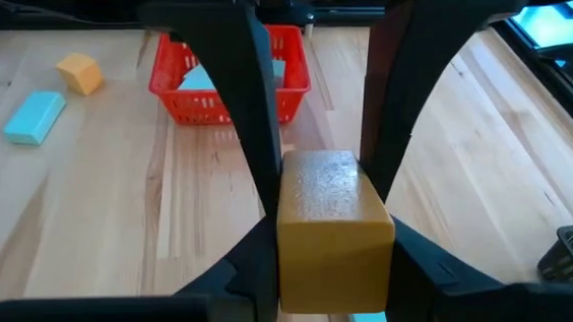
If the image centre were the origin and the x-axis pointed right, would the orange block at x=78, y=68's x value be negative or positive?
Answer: negative
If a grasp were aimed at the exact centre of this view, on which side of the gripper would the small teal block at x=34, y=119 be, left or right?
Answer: left
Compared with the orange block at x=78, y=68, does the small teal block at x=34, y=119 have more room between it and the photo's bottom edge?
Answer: no
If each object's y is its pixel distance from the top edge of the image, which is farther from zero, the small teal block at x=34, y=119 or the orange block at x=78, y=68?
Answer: the small teal block
